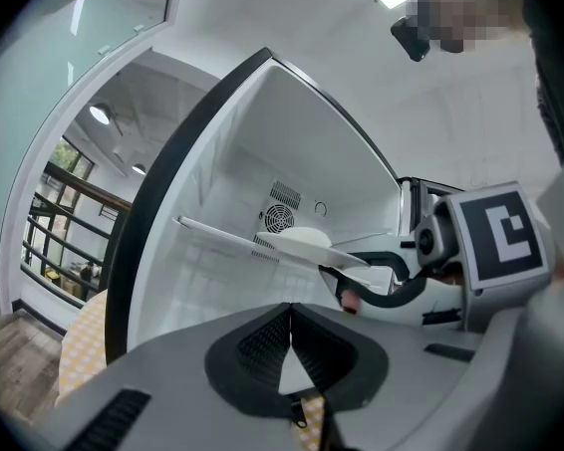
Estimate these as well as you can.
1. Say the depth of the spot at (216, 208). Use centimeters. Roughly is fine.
30 cm
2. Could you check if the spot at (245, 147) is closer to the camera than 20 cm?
no
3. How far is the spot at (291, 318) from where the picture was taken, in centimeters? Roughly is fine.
10 cm
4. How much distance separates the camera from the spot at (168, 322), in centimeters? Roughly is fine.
23 cm
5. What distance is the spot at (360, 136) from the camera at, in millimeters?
223 mm
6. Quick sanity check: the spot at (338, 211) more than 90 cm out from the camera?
no
